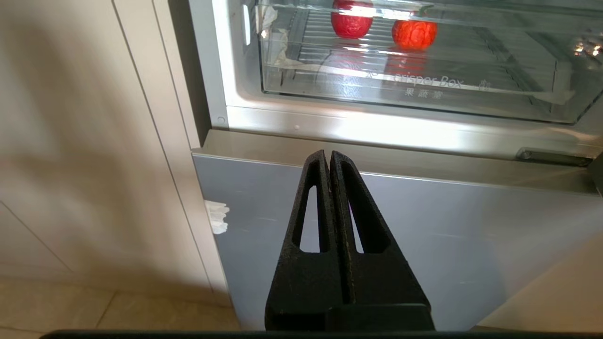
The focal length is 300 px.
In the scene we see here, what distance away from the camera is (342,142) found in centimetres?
45.1

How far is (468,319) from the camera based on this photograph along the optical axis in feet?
2.328

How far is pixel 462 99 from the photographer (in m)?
0.426

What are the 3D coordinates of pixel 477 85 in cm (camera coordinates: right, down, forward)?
(25.2, -12.4, 43.1)

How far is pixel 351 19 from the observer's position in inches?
16.78

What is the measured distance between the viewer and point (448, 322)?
733 millimetres

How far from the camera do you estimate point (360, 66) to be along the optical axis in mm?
453

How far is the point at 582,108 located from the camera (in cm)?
40.4

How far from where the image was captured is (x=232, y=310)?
0.999 metres

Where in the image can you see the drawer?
(424, 89)

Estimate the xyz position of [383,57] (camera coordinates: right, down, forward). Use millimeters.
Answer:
(119, -170, 449)
